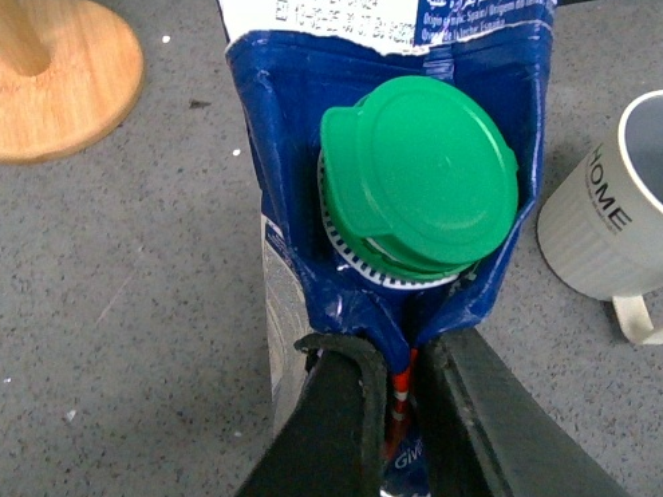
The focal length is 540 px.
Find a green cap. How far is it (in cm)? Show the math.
Position in the image: (418, 185)
Endpoints: (375, 88), (461, 268)
Size in the image = √((461 − 375)² + (268 − 88)²) = 199 px
True size ≈ 2.9 cm
Depth = focal length × true size ÷ size in the image = 540 × 2.9 ÷ 199 = 7.9 cm
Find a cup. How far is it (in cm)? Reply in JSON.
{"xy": [659, 232], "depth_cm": 23.3}
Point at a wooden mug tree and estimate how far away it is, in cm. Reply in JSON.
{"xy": [35, 75], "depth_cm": 32.8}
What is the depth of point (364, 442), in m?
0.063
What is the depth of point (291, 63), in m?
0.087
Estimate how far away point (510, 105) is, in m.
0.090
